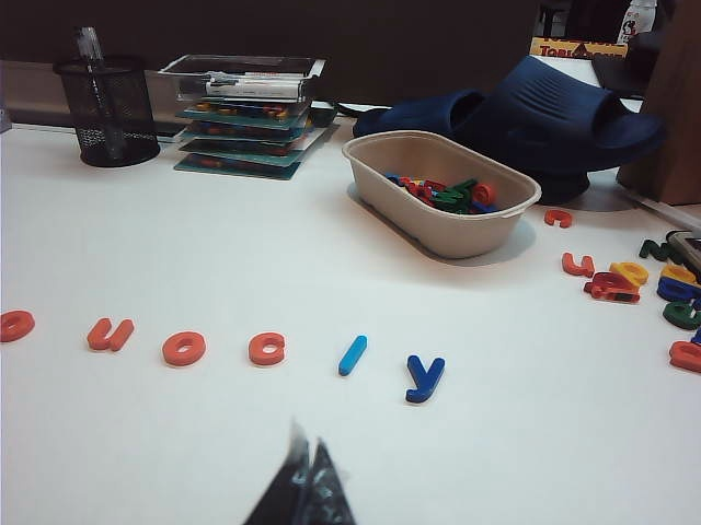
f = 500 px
Report the depth value at the light-blue bar located at [353, 353]. Roughly is fine.
around 30 centimeters
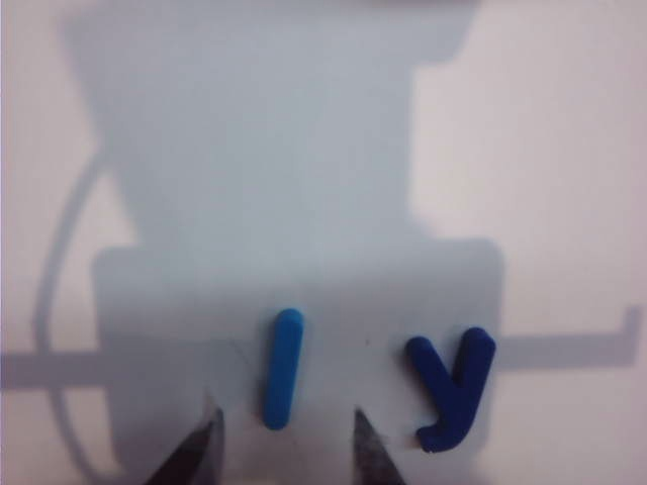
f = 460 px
Report the depth value at the spot at pixel [99, 280]. Roughly is fine.
around 12 centimeters
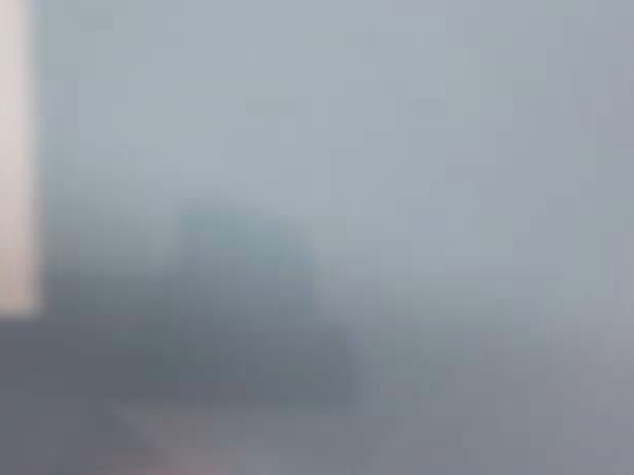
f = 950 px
Report the depth value at the spot at pixel [213, 307]. Roughly is fine.
around 10 centimeters
